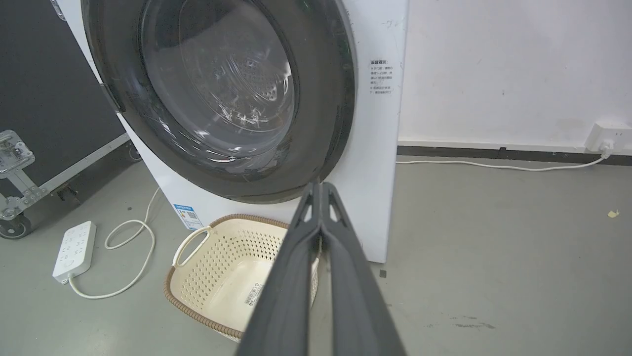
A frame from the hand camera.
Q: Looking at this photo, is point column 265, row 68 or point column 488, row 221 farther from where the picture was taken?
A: point column 488, row 221
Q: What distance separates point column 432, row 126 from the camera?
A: 90.7 centimeters
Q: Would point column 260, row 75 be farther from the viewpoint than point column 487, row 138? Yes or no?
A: no
